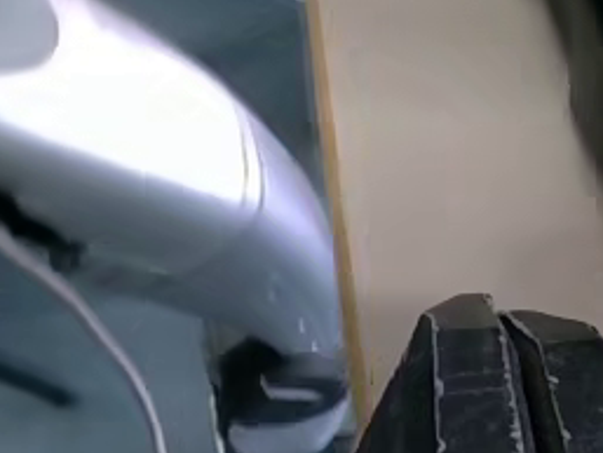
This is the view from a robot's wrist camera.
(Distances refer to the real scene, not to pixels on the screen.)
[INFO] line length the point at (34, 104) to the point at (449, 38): 227 millimeters
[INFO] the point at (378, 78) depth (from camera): 147 millimeters
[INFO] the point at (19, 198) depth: 358 millimeters
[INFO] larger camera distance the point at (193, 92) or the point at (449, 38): the point at (193, 92)
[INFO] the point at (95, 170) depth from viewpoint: 364 millimeters
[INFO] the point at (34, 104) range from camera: 346 millimeters
